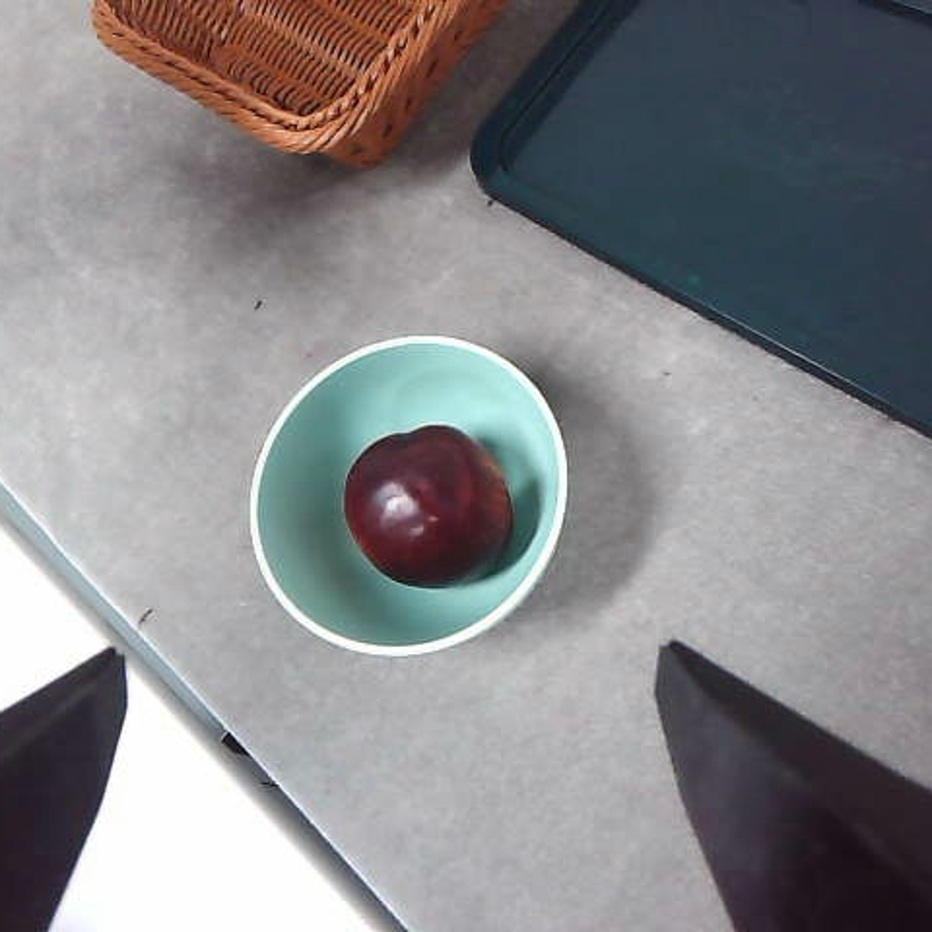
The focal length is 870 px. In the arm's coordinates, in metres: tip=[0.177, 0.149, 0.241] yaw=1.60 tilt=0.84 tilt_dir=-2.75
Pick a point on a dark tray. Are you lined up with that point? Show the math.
Dark tray: at (779, 160)
Where the gripper would land if lowered straight down: (613, 774)
Error right in the image ≈ 0.089 m
Error up in the image ≈ 0.235 m
Image right, in the arm's axes = (cos(yaw), sin(yaw)) = (cos(1.60), sin(1.60)) = (-0.029, 1.000)
Image up, in the arm's axes = (-sin(yaw), cos(yaw)) = (-1.000, -0.029)
Move = error right × image right + error up × image up = 0.089 × (-0.029, 1.000) + 0.235 × (-1.000, -0.029) = (-0.238, 0.082) m
New position = tip + move = (0.177, 0.149) + (-0.238, 0.082) = (-0.061, 0.231) m
Length of the move = √((-0.238)² + 0.082²) = 0.252 m
Lined up (within 0.02 m)? 0.252 ≥ 0.02, so no
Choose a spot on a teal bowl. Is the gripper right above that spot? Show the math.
Teal bowl: at (397, 387)
Where the gripper would land if lowered straight down: (613, 774)
Error right in the image ≈ -0.068 m
Error up in the image ≈ 0.146 m
Image right, in the arm's axes = (cos(yaw), sin(yaw)) = (cos(1.60), sin(1.60)) = (-0.029, 1.000)
Image up, in the arm's axes = (-sin(yaw), cos(yaw)) = (-1.000, -0.029)
Move = error right × image right + error up × image up = -0.068 × (-0.029, 1.000) + 0.146 × (-1.000, -0.029) = (-0.144, -0.072) m
New position = tip + move = (0.177, 0.149) + (-0.144, -0.072) = (0.033, 0.077) m
Length of the move = √((-0.144)² + (-0.072)²) = 0.161 m
Lined up (within 0.02 m)? 0.161 ≥ 0.02, so no
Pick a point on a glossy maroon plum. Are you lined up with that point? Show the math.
Glossy maroon plum: at (426, 499)
Where the gripper would land if lowered straight down: (613, 774)
Error right in the image ≈ -0.047 m
Error up in the image ≈ 0.084 m
Image right, in the arm's axes = (cos(yaw), sin(yaw)) = (cos(1.60), sin(1.60)) = (-0.029, 1.000)
Image up, in the arm's axes = (-sin(yaw), cos(yaw)) = (-1.000, -0.029)
Move = error right × image right + error up × image up = -0.047 × (-0.029, 1.000) + 0.084 × (-1.000, -0.029) = (-0.083, -0.049) m
New position = tip + move = (0.177, 0.149) + (-0.083, -0.049) = (0.094, 0.100) m
Length of the move = √((-0.083)² + (-0.049)²) = 0.096 m
Lined up (within 0.02 m)? 0.096 ≥ 0.02, so no
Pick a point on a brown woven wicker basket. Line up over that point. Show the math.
Brown woven wicker basket: at (319, 76)
Where the gripper would land if lowered straight down: (613, 774)
Error right in the image ≈ -0.113 m
Error up in the image ≈ 0.334 m
Image right, in the arm's axes = (cos(yaw), sin(yaw)) = (cos(1.60), sin(1.60)) = (-0.029, 1.000)
Image up, in the arm's axes = (-sin(yaw), cos(yaw)) = (-1.000, -0.029)
Move = error right × image right + error up × image up = -0.113 × (-0.029, 1.000) + 0.334 × (-1.000, -0.029) = (-0.331, -0.123) m
New position = tip + move = (0.177, 0.149) + (-0.331, -0.123) = (-0.154, 0.026) m
Length of the move = √((-0.331)² + (-0.123)²) = 0.353 m
Already lined up (within 0.02 m)? 0.353 ≥ 0.02, so no
